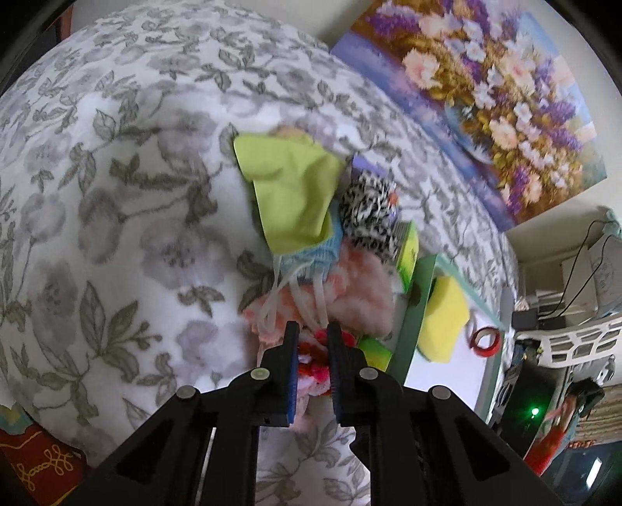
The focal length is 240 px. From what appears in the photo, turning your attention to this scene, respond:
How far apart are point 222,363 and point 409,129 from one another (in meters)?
0.454

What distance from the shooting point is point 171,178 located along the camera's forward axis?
0.168 meters

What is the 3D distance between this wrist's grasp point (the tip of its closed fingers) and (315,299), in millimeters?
41

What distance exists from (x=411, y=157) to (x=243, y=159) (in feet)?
0.856

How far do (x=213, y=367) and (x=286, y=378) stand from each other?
10.9 cm

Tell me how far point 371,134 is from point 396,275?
0.192 metres

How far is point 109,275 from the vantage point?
5.25 inches

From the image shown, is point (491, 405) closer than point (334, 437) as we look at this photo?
No

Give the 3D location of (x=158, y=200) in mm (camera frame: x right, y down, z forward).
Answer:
(-123, -55, 161)

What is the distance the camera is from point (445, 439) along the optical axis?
0.148 feet

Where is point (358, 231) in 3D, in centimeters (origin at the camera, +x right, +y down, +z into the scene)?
(3.4, -2.5, 16.4)

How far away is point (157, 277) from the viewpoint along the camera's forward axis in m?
0.153

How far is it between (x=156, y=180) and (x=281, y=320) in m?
0.156

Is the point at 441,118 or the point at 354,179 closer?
the point at 354,179

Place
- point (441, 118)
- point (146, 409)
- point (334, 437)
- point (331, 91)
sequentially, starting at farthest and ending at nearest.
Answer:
point (441, 118)
point (331, 91)
point (334, 437)
point (146, 409)

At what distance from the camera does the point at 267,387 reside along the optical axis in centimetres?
7.4

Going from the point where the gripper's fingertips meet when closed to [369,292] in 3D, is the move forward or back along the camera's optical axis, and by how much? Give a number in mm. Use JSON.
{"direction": "forward", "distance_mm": 61}

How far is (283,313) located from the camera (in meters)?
0.168

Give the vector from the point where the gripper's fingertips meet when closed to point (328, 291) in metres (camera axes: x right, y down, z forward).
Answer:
(0.014, -0.017, 0.043)

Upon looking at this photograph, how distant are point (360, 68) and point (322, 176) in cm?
33.7

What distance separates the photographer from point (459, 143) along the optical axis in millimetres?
372

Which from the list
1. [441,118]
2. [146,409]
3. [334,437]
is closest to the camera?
[146,409]

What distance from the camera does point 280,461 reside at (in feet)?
0.528

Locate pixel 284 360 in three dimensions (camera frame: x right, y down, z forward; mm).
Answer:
(-10, 36, 88)

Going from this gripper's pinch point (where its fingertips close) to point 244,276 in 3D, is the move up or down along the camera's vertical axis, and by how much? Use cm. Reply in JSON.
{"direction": "up", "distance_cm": 2.7}

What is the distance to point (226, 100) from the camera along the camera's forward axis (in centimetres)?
19.3
